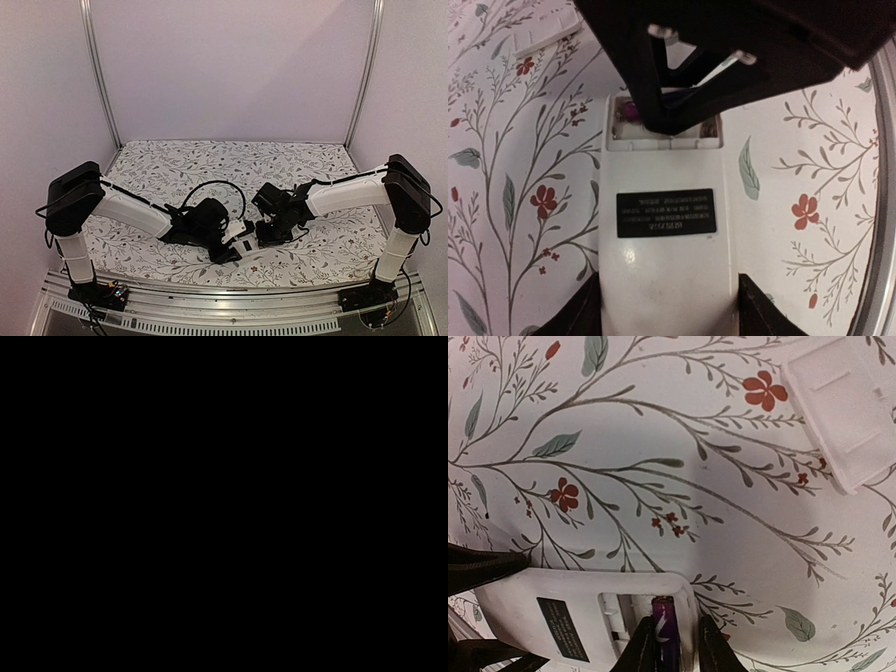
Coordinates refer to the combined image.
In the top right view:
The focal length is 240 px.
### The remote control near (x=666, y=280) is how far from the camera? No need to be exact.
8 centimeters

### Next, the distance between the remote control near (x=666, y=280) and the cover near (x=545, y=31). No need to be exact.
16 centimeters

### What's the length of the vector from the spot at (x=665, y=201) to the spot at (x=846, y=229)? No need to be exact.
11 centimeters

### So is the spot at (x=840, y=257) further from the camera than 5 centimeters, would you say? (yes/no)
yes

### Please report how much more distance separates the camera from the spot at (x=575, y=92) than from the spot at (x=665, y=201). No need to be exact.
3 centimeters

